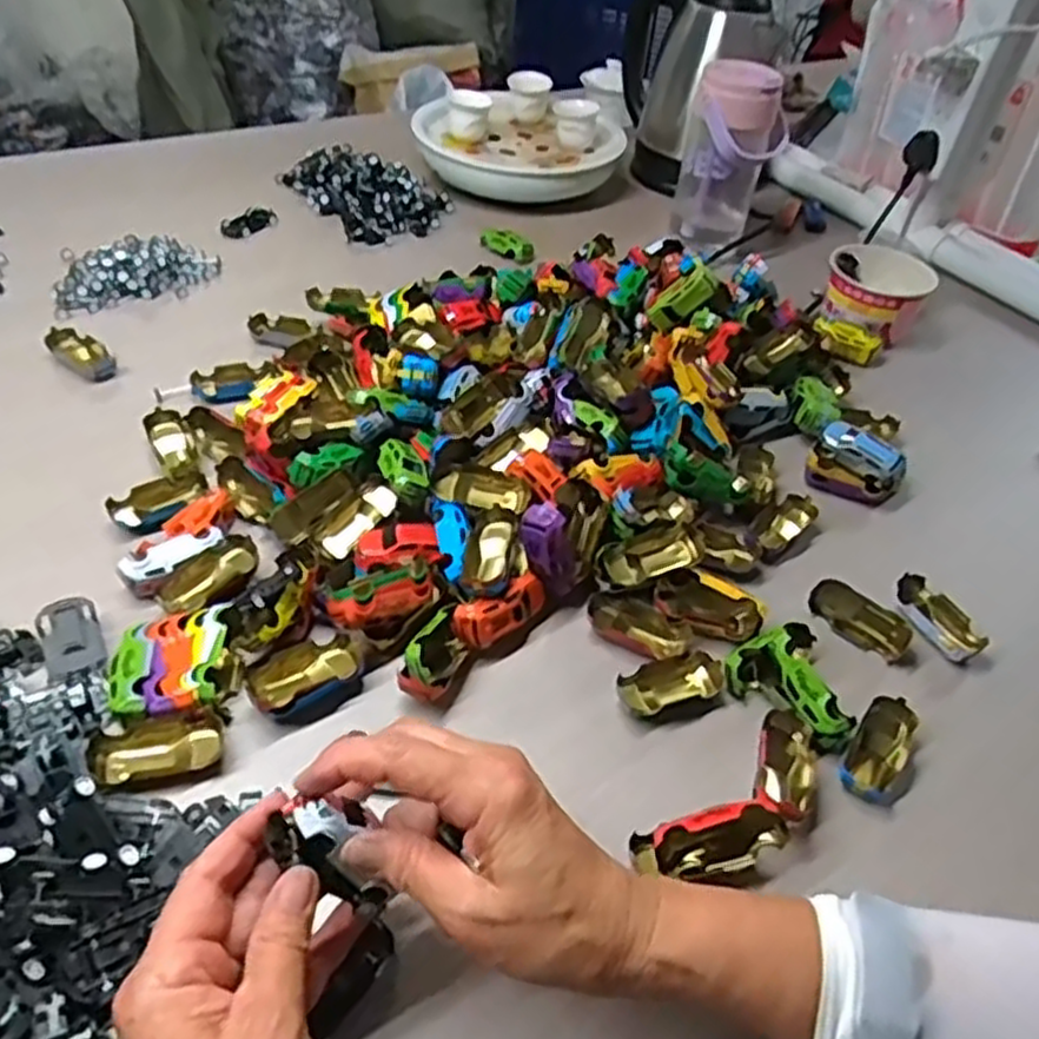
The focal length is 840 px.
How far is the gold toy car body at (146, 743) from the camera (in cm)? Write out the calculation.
Edges: (87, 766), (224, 738)
True size ≈ 7.2 cm
Apparent size = √((224 - 87)² + (766 - 738)²) = 140 px
Distance from the camera = focal length · true size / apparent size = 840 · 7.2 / 140 = 43.2 cm
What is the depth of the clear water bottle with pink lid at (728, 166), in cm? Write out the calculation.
Edges: (744, 59), (706, 250)
True size ≈ 19.9 cm
Apparent size = √((744 - 706)² + (250 - 59)²) = 195 px
Distance from the camera = focal length · true size / apparent size = 840 · 19.9 / 195 = 85.7 cm
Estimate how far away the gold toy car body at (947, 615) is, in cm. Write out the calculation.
Edges: (898, 580), (976, 656)
True size ≈ 7.1 cm
Apparent size = √((976 - 898)² + (656 - 580)²) = 109 px
Distance from the camera = focal length · true size / apparent size = 840 · 7.1 / 109 = 54.7 cm
